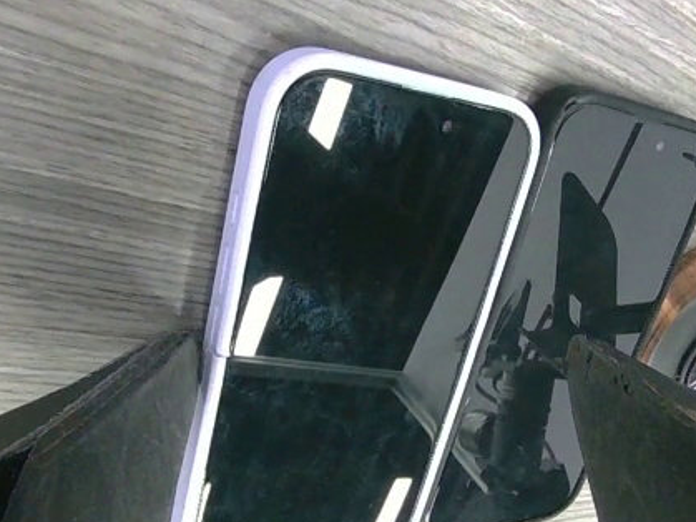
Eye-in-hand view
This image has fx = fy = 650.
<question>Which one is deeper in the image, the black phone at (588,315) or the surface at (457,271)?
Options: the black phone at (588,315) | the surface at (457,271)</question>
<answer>the black phone at (588,315)</answer>
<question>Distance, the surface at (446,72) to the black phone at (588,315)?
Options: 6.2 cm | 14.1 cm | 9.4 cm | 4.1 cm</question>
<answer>9.4 cm</answer>
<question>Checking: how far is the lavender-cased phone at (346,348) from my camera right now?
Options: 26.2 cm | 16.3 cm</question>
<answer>16.3 cm</answer>
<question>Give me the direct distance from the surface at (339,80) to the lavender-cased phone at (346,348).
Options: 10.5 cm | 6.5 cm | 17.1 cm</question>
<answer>6.5 cm</answer>
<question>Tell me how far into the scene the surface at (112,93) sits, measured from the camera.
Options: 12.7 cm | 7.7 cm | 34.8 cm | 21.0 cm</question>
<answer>12.7 cm</answer>
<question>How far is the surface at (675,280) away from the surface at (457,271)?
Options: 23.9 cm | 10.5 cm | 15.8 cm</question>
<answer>10.5 cm</answer>
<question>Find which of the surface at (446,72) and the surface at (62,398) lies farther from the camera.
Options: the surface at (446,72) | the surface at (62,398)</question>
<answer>the surface at (446,72)</answer>
